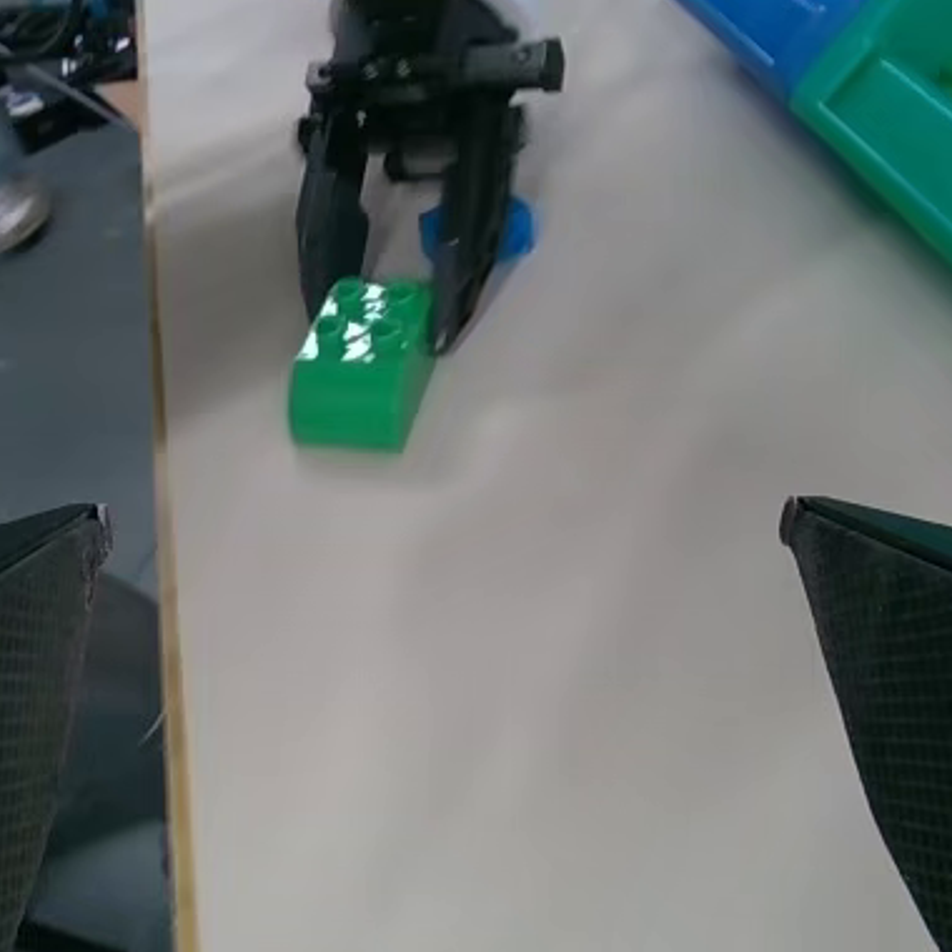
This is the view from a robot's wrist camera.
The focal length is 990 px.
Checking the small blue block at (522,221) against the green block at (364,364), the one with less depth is the green block.
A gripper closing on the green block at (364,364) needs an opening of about 37 millimetres.
